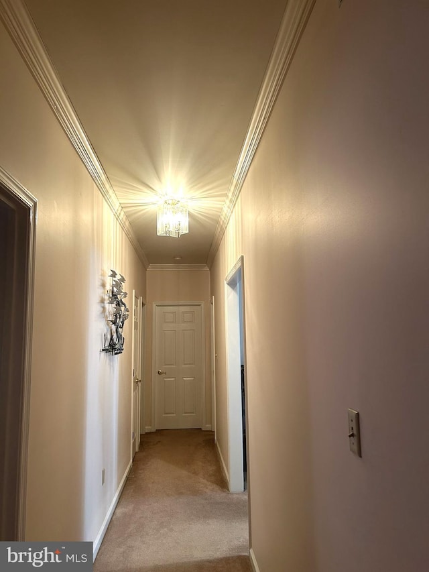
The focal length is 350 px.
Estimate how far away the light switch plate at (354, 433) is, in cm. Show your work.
Opposite edges: (353, 409), (355, 455)
Real size ≈ 11.8 cm
Size in the image = sqrt((355 - 353)^2 + (455 - 409)^2) = 46 px
Distance from the camera = focal length * real size / size in the image = 350 * 11.8 / 46 = 89.8 cm
